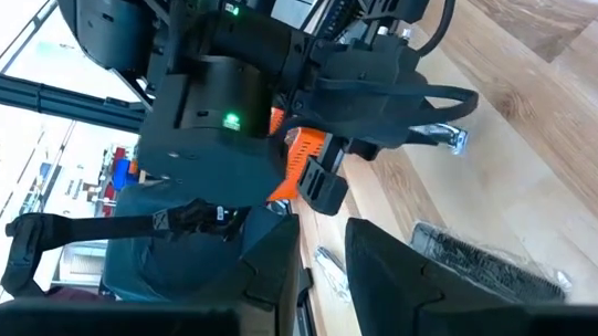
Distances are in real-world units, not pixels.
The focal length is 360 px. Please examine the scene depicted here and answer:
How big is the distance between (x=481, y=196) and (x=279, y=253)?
0.787 feet

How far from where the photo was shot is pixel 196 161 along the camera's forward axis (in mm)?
174

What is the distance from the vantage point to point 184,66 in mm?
186

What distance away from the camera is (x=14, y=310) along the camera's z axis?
0.108 feet

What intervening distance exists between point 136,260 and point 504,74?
158.5 centimetres

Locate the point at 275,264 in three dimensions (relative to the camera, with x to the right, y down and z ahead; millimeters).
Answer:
(-5, 19, 71)

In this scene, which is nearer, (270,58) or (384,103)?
(384,103)

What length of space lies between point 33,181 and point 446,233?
17.070 ft

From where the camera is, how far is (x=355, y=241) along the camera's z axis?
0.297ft

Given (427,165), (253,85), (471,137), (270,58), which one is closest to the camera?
(253,85)

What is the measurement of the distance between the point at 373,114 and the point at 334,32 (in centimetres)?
31.3

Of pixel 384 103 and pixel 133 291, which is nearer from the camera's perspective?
pixel 384 103

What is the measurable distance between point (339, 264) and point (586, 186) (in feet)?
0.854

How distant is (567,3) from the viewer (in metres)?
0.240

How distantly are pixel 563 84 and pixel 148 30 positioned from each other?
0.258 metres

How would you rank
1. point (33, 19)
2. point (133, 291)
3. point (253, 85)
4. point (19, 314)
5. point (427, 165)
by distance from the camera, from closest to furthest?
point (19, 314), point (253, 85), point (427, 165), point (133, 291), point (33, 19)

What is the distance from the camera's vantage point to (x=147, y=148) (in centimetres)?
16.7

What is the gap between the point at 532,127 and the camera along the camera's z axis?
0.807 feet

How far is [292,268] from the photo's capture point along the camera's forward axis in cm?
7.8

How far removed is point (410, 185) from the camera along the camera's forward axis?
0.340 m

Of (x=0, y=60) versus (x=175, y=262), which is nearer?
(x=175, y=262)

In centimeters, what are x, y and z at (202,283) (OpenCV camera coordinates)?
(-42.6, 51.1, 157.6)

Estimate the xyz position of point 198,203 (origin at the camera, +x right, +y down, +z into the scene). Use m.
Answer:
(-0.218, 0.078, 0.772)
